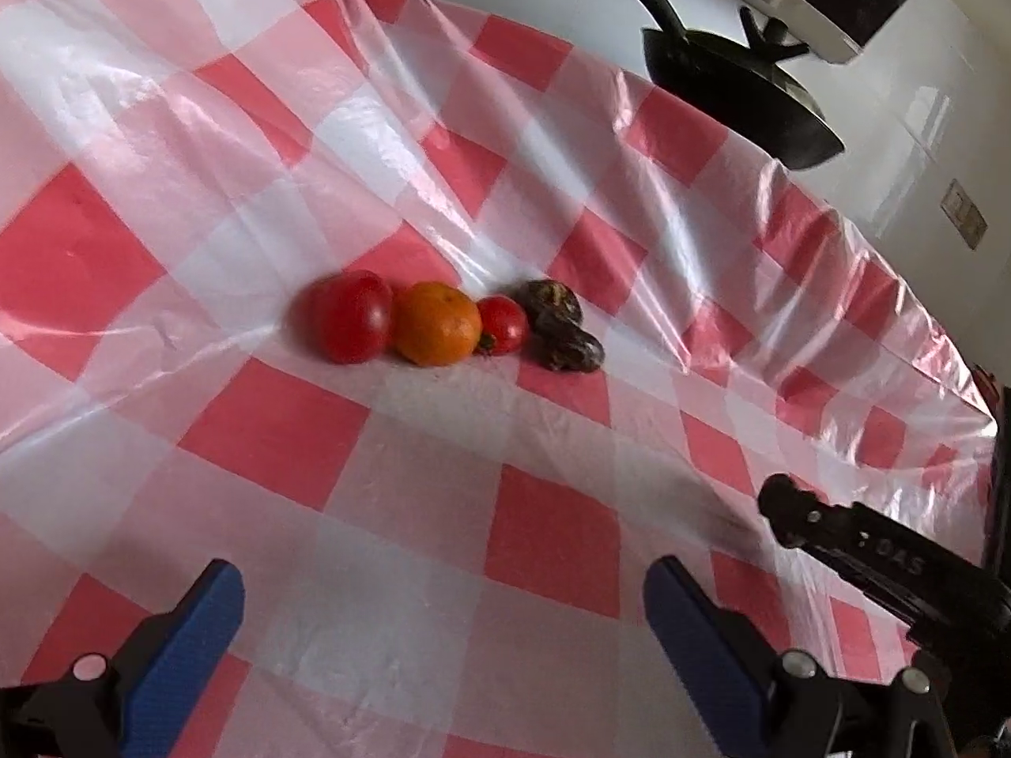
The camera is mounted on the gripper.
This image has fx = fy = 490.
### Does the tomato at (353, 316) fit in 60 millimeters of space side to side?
Yep

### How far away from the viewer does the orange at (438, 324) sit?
That's 207 millimeters.

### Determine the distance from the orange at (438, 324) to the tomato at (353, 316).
It's about 37 millimeters.

